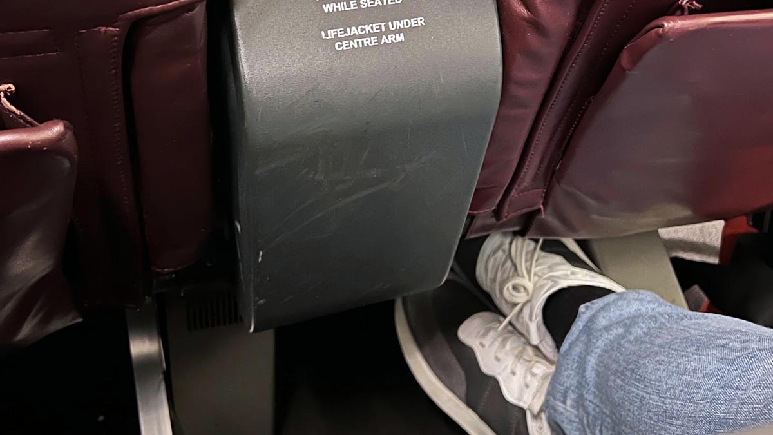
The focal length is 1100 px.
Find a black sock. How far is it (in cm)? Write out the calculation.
Pixel: (567, 309)
Endpoints: (547, 329), (592, 286)
Size in pixels = sqrt((592 - 547)^2 + (329 - 286)^2) = 62 px
True size ≈ 7.4 cm
Distance from the camera = focal length * true size / size in pixels = 1100 * 7.4 / 62 = 131.3 cm
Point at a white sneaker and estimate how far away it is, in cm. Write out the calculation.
Pixel: (529, 282)
Endpoints: (480, 251), (623, 290)
Size in pixels = sqrt((623 - 480)^2 + (290 - 251)^2) = 148 px
True size ≈ 18.5 cm
Distance from the camera = focal length * true size / size in pixels = 1100 * 18.5 / 148 = 137.5 cm
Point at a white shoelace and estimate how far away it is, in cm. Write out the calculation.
Pixel: (522, 281)
Endpoints: (501, 330), (538, 239)
Size in pixels = sqrt((538 - 501)^2 + (330 - 239)^2) = 98 px
True size ≈ 12.1 cm
Distance from the camera = focal length * true size / size in pixels = 1100 * 12.1 / 98 = 135.8 cm
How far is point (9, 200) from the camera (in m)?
0.876
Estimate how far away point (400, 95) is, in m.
0.936
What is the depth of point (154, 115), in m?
0.929
